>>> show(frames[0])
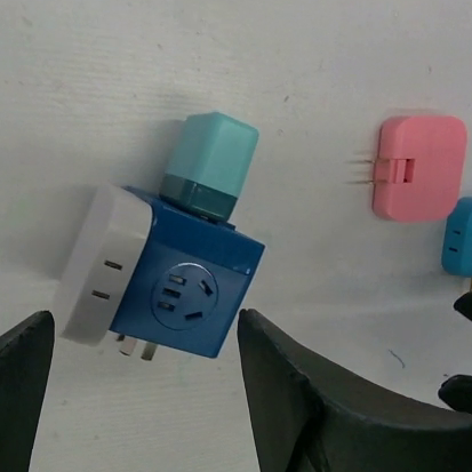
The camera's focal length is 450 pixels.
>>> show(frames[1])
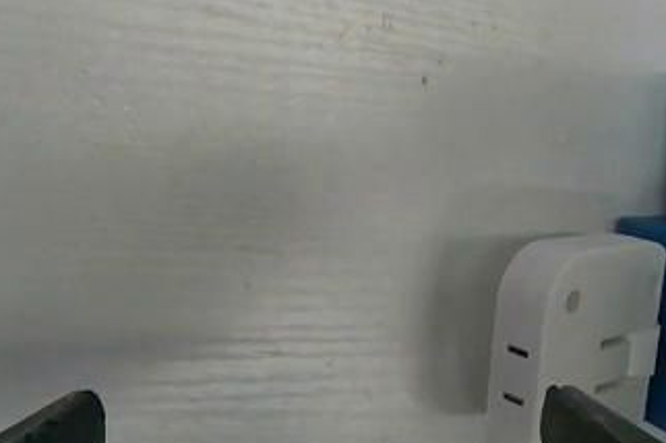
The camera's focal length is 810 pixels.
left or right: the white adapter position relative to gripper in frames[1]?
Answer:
right
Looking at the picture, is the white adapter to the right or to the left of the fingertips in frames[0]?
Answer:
left
